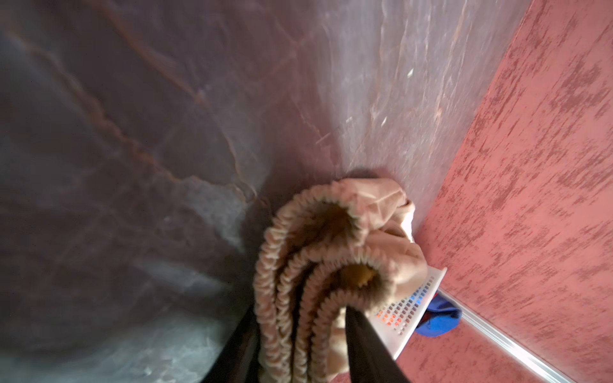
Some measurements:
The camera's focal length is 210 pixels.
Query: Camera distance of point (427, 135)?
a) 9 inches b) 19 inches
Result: a
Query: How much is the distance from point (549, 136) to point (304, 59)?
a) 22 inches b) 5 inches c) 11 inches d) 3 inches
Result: a
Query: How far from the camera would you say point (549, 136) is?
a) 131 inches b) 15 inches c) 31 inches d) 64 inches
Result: b
